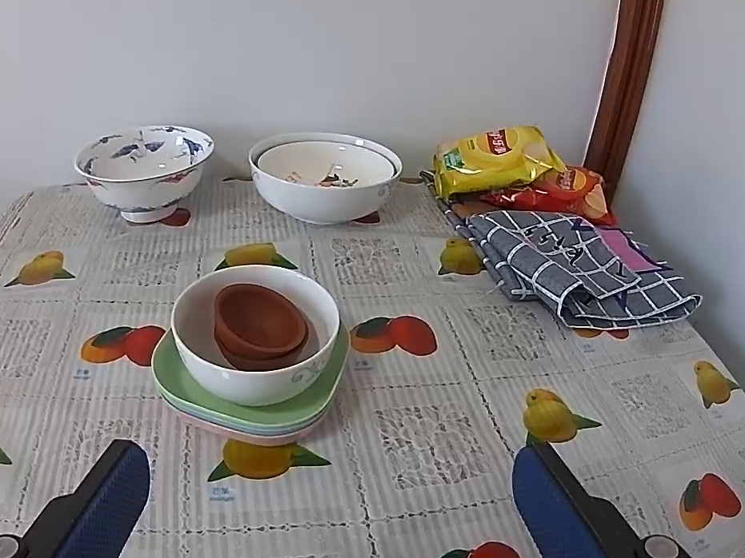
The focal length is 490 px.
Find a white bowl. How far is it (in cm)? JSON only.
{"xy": [194, 309], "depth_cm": 36.1}
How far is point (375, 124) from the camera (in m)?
0.707
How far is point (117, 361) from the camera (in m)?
0.401
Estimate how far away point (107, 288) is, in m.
0.473
